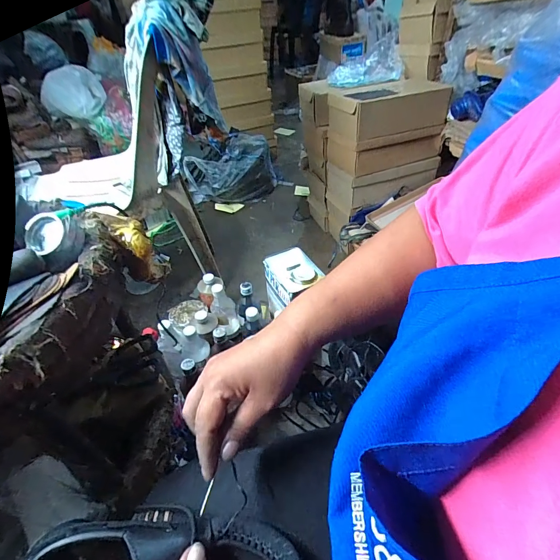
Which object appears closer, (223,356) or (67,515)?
(223,356)

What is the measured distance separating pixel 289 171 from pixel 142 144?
1.065 metres

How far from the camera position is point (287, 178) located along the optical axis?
1658 millimetres

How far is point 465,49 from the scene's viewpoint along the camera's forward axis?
94.2 cm

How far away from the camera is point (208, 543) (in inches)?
10.39

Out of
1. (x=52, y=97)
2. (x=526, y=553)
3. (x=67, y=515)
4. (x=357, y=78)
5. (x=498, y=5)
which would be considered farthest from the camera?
(x=52, y=97)

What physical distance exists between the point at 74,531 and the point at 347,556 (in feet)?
0.689

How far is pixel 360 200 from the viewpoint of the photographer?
3.503ft

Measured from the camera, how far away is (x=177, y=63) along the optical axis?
0.659m

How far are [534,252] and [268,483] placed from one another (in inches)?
11.09

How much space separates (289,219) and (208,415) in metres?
1.213

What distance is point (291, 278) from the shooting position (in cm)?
82.3

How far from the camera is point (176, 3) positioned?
626 millimetres

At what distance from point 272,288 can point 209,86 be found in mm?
483

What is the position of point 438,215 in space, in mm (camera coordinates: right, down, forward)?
(137, -56, 292)

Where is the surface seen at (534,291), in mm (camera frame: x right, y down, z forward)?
(113, 5, 151)

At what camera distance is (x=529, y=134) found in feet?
0.672

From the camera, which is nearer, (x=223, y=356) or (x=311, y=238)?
(x=223, y=356)

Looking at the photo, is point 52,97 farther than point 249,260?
Yes

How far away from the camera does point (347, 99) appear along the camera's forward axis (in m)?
0.938

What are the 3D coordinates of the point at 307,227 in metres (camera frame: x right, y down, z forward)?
(0.108, -0.208, 1.340)

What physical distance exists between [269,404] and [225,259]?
93.4cm

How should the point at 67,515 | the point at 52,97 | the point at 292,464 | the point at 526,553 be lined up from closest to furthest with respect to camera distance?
the point at 526,553 → the point at 292,464 → the point at 67,515 → the point at 52,97
